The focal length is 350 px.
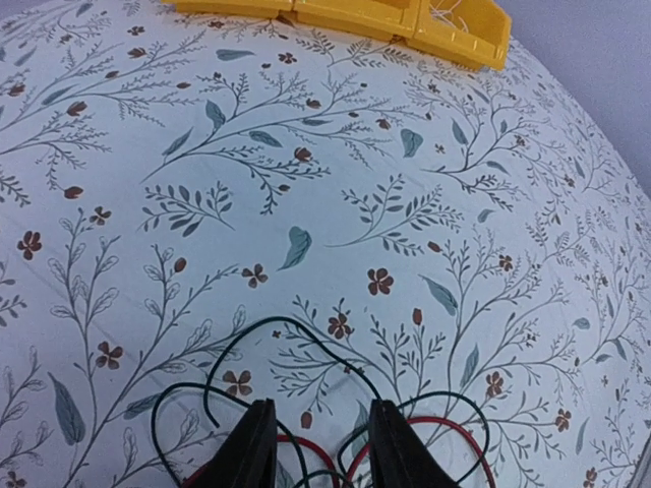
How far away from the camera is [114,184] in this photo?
0.173 m

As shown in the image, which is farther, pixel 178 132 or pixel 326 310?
pixel 178 132

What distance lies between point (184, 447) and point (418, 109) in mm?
291

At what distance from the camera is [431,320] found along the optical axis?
7.36 inches

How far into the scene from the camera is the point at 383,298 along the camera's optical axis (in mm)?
186

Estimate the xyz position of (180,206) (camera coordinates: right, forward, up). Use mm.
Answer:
(-77, 178, 18)

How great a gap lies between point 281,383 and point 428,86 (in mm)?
288

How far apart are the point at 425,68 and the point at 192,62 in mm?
228

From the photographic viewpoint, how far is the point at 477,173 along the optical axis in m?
0.259

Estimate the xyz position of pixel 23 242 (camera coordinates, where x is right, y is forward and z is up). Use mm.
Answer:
(-164, 141, -2)

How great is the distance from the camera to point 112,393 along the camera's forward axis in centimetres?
12.6

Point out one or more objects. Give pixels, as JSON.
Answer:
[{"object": "black wire", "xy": [306, 330]}, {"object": "red wire", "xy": [448, 424]}]

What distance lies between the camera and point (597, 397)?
19.3 centimetres

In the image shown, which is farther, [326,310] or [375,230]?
[375,230]

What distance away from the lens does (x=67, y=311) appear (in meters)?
0.136

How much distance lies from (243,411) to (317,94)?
221 mm

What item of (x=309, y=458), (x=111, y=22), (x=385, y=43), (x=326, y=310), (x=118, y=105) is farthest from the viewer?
(x=385, y=43)

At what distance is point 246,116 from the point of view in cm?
22.1
